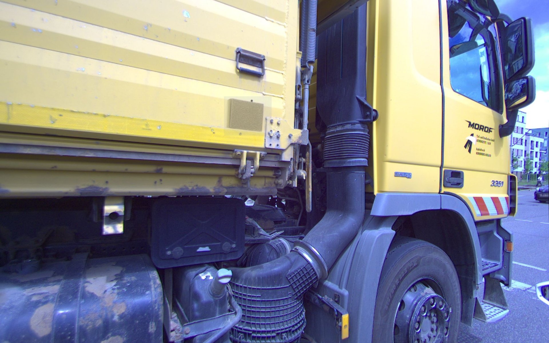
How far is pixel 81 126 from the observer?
1.11m

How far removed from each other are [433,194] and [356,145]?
0.66m

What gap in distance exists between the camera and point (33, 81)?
1.00 m

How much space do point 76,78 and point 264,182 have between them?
6.78 feet

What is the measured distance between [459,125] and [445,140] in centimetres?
21

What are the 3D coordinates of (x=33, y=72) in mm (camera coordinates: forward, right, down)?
(1007, -868, -349)

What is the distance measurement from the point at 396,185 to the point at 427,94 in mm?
685

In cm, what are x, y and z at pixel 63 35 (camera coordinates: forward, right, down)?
(106, -80, -50)

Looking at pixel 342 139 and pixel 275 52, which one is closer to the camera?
pixel 275 52

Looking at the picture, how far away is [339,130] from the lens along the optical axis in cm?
160

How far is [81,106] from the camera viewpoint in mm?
1113

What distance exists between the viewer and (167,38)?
1032mm

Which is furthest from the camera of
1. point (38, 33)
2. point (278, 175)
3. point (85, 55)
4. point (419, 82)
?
point (278, 175)

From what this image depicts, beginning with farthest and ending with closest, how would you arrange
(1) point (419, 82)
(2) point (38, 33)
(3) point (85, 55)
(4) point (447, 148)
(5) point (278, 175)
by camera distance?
(5) point (278, 175) → (4) point (447, 148) → (1) point (419, 82) → (3) point (85, 55) → (2) point (38, 33)

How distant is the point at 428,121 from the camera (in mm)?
1678

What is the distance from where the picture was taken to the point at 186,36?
3.48ft

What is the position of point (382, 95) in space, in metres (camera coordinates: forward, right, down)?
(1.49, 0.56, -0.40)

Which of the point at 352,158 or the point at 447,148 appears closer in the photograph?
the point at 352,158

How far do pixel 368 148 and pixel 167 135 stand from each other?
1.12 meters

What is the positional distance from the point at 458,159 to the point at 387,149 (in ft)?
2.49

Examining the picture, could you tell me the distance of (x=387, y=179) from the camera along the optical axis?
5.31ft

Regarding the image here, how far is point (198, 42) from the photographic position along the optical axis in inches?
42.6

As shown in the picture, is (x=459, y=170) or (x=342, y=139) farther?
(x=459, y=170)
